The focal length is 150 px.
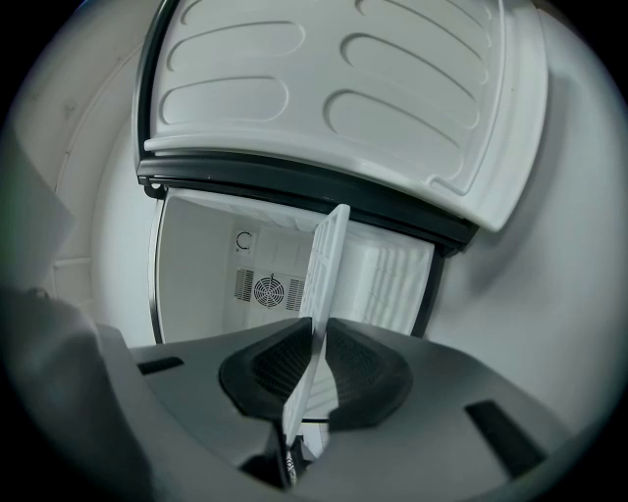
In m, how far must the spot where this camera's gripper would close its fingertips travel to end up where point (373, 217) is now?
0.11

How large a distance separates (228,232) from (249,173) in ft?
0.97

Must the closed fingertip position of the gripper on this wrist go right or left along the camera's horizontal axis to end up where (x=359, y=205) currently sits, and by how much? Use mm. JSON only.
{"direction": "right", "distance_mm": 46}

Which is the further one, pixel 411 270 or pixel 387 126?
pixel 411 270

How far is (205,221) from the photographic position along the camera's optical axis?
0.25 meters

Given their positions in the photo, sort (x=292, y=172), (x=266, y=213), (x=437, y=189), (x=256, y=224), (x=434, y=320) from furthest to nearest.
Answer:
(x=256, y=224) → (x=434, y=320) → (x=266, y=213) → (x=292, y=172) → (x=437, y=189)

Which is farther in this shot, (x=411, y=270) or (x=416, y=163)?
(x=411, y=270)

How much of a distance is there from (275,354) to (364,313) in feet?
1.11

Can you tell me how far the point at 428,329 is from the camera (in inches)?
8.78

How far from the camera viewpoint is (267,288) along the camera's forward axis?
0.39 metres

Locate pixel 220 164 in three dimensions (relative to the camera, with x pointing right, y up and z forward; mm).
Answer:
(-85, 75, 108)

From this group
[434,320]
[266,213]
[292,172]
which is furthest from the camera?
[434,320]

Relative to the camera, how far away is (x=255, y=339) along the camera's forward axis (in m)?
0.07

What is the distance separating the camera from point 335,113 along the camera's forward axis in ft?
0.29

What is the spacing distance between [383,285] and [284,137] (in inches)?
12.62

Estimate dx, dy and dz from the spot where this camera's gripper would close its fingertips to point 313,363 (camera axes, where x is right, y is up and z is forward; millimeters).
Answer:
(4, -45, 1)

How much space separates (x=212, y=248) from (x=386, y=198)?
1.150 ft

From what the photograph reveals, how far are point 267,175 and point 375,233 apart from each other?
0.495ft

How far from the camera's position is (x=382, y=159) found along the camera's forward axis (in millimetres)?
103

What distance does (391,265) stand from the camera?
29.3 cm

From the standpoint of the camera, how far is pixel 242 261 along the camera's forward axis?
37.8 centimetres

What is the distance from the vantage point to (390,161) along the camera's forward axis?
4.07 inches

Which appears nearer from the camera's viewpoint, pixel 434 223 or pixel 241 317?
pixel 434 223

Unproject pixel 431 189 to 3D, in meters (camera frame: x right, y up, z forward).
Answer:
(0.078, 0.040, 0.082)

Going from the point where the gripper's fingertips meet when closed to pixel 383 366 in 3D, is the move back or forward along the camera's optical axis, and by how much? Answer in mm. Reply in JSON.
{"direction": "back", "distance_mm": 52}

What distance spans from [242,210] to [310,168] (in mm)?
129

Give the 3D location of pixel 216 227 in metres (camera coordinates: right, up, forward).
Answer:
(-0.226, 0.046, 0.295)
